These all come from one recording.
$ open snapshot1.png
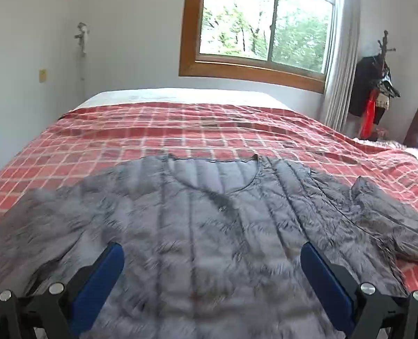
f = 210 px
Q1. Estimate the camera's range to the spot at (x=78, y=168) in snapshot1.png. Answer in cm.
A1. 36.3 centimetres.

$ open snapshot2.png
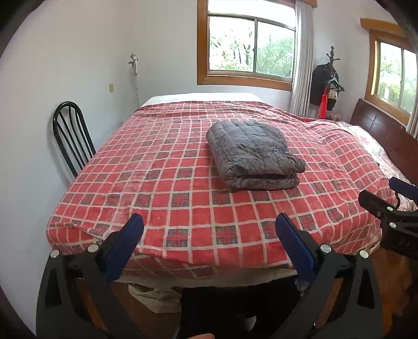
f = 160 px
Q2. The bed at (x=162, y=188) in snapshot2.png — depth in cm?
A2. 39.2 centimetres.

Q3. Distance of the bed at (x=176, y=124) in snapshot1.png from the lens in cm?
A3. 57.2 centimetres.

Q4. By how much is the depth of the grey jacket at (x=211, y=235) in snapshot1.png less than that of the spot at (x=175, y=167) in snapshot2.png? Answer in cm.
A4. 22.9 centimetres.

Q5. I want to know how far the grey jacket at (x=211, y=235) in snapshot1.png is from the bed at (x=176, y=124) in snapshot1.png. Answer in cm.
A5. 40.3 centimetres.

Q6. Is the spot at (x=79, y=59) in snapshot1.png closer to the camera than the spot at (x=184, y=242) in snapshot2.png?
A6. No.

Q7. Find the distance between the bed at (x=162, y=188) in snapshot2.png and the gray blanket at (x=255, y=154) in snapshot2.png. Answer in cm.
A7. 23.9 centimetres.

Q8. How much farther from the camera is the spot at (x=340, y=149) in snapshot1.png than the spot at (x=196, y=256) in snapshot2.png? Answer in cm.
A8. 27.6 centimetres.

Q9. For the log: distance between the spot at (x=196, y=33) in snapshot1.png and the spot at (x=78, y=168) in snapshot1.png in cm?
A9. 168.6 centimetres.

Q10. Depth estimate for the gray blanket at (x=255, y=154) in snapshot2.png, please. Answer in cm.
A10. 34.7 centimetres.

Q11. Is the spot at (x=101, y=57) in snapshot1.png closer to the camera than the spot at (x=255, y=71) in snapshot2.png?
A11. Yes.

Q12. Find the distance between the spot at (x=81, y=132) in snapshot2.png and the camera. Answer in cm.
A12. 92.2 centimetres.

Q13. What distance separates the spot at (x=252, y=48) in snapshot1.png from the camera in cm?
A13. 176.7 centimetres.

